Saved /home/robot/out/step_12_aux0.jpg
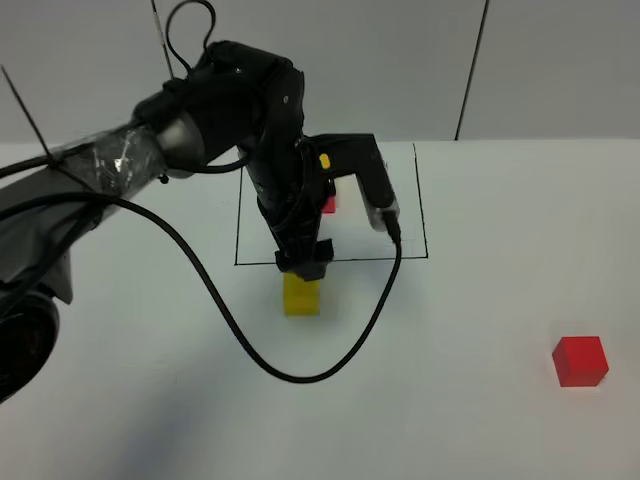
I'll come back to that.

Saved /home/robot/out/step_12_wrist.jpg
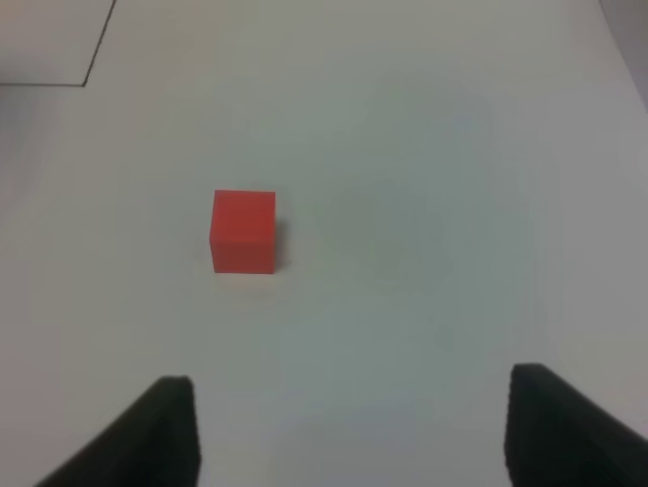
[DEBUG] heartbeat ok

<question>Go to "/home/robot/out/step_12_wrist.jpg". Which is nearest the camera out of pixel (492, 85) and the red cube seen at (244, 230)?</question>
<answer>The red cube seen at (244, 230).</answer>
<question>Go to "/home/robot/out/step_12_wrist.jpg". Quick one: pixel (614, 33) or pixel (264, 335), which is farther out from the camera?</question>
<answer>Pixel (614, 33).</answer>
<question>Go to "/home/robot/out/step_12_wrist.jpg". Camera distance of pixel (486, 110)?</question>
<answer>Approx. 535 millimetres.</answer>
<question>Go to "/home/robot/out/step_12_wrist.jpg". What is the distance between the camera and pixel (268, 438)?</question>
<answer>Approx. 346 millimetres.</answer>
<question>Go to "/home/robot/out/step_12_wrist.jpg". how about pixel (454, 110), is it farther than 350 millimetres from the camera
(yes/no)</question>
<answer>Yes.</answer>
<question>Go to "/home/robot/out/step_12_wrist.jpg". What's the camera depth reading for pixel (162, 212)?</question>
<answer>Approx. 440 millimetres.</answer>
